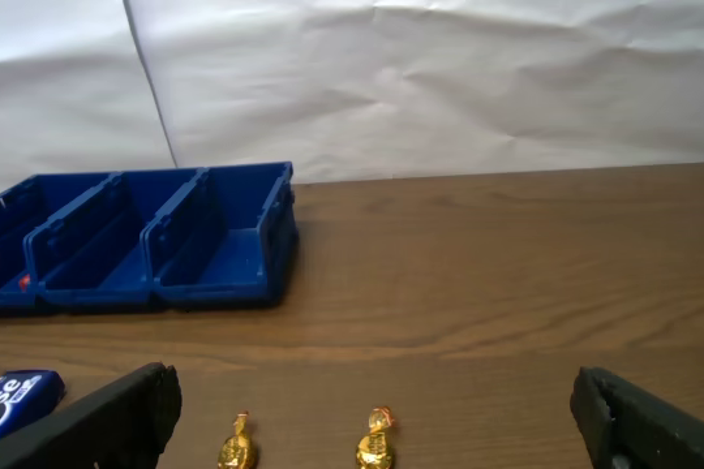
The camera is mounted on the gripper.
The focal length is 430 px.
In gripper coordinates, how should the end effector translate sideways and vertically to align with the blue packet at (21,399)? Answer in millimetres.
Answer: left 239 / down 153
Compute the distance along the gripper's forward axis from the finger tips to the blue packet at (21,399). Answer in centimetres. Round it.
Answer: 12
